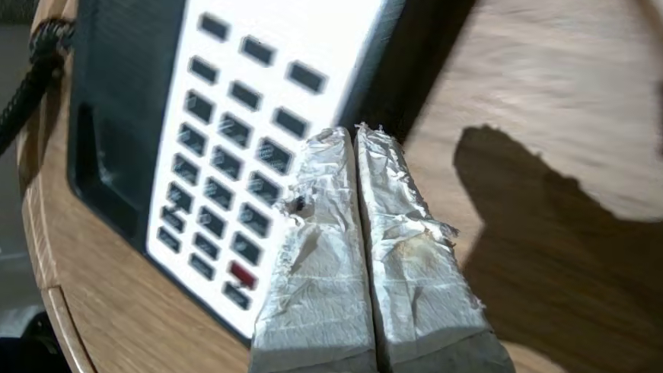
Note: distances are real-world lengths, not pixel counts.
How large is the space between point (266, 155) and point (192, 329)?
0.143m

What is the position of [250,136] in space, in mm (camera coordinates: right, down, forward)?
(-31, -18, 179)

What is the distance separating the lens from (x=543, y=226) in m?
0.163

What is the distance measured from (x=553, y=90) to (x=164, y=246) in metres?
0.175

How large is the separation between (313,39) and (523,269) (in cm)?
10.4

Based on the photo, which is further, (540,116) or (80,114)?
(80,114)

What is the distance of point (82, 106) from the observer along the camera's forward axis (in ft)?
0.757

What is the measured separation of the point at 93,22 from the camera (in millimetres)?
208

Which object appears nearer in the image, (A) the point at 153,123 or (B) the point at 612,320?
(B) the point at 612,320

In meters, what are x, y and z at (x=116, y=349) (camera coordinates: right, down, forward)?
(-0.144, 0.108, 0.317)

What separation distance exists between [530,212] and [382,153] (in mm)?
81

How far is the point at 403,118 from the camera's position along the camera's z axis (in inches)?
7.31

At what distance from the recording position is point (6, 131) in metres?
0.304

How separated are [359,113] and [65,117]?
0.231 meters

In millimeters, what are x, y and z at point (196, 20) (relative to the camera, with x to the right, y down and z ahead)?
(-50, -61, 176)

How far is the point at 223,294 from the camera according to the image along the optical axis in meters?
0.213

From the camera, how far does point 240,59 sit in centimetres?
17.2

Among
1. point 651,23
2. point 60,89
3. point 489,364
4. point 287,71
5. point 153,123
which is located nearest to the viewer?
point 489,364

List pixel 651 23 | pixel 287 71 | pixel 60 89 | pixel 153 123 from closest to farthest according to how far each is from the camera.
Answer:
pixel 651 23 < pixel 287 71 < pixel 153 123 < pixel 60 89

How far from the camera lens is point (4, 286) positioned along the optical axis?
0.615 m

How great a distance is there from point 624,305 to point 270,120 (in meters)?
0.129

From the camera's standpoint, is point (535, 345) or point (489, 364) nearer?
point (489, 364)

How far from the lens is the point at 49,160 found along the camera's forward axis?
0.320 meters
